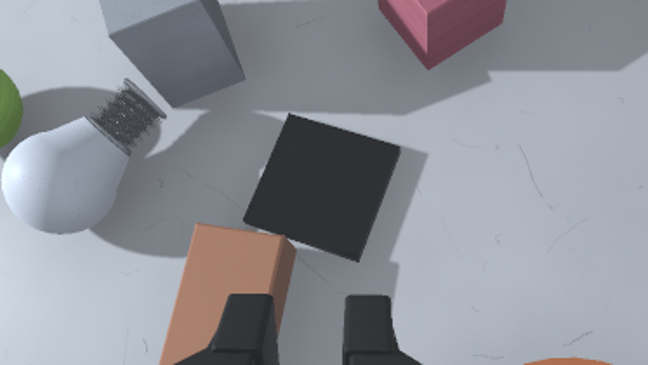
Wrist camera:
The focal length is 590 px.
offset from gripper axis to the block at column 162, row 11: left by 7.3cm, then up by 3.1cm
claw tip to the bulb at column 77, row 165 distance: 18.3cm
pixel column 51, row 183 offset from gripper (L/R): left by 12.1cm
